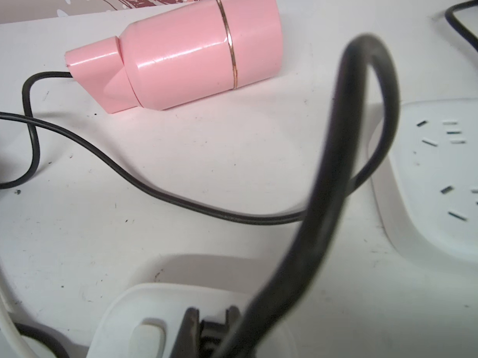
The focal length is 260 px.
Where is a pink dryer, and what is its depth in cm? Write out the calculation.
Position in the image: (185, 48)
Edge pixels: (82, 86), (281, 24)
Size in the image = √((281 - 82)² + (86 - 24)²) = 208 px
Real size ≈ 15.5 cm
Depth = focal length · real size / size in the image = 260 · 15.5 / 208 = 19.4 cm
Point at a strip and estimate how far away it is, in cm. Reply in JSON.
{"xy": [123, 305], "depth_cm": 13.0}
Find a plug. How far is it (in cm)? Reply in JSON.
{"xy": [207, 339], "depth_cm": 8.3}
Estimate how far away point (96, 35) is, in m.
0.325
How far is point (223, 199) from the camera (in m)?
0.184
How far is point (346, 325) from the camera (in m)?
0.137
